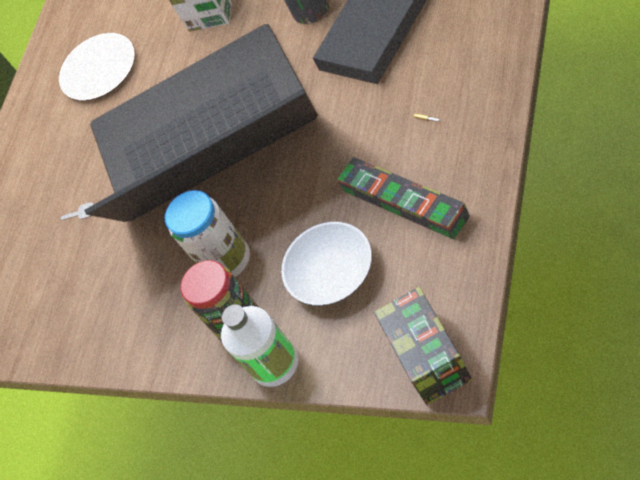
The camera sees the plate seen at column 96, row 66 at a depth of 2.0 metres.
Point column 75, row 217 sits 1.8 metres from the camera.
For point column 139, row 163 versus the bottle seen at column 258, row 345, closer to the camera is the bottle seen at column 258, row 345.
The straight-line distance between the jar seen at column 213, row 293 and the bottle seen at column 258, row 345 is 0.1 metres.
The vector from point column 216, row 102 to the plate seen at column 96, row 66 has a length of 0.3 metres.
